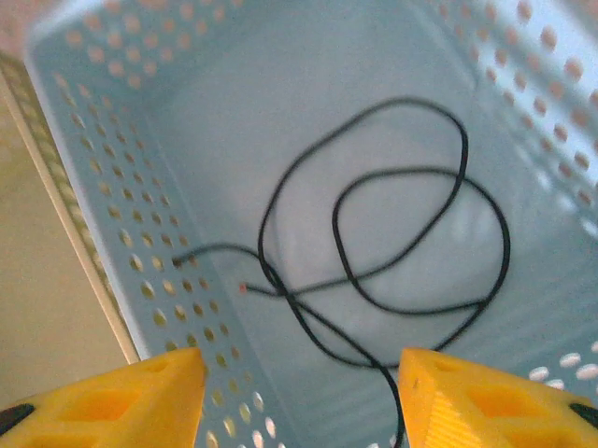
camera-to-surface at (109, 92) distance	23.6 centimetres
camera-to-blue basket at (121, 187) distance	20.0 centimetres
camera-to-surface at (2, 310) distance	29.0 centimetres
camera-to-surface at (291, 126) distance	23.3 centimetres
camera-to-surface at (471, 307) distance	19.6 centimetres
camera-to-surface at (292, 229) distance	22.7 centimetres
